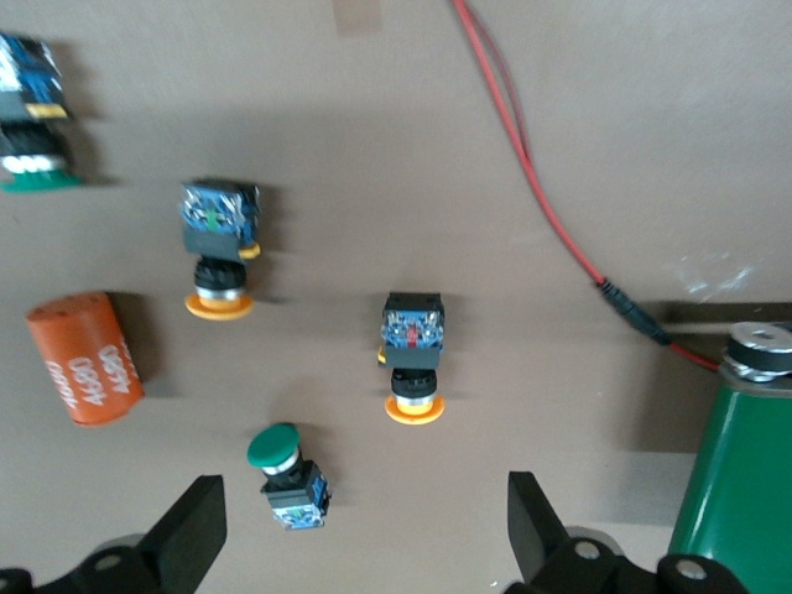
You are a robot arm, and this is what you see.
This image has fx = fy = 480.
Is the orange cylinder near (76, 328) left or right of the gripper, and by how much?
[A] 19.0 centimeters to the left [B] 19.0 centimeters to the right
[A] 19.0 centimeters to the left

can u tell if the green-capped button near (276, 442) is left or right of gripper
[A] right [B] left
[B] left

From the camera, how far is the green-capped button near (276, 442)?
[A] 15.4 centimeters [B] 7.0 centimeters [C] 33.8 centimeters
[C] 33.8 centimeters

How much further along its pointing direction must the tool tip go to reach the level of the orange cylinder near (76, 328)?
[A] 28.5 centimeters [B] 61.0 centimeters [C] 13.3 centimeters
[C] 13.3 centimeters

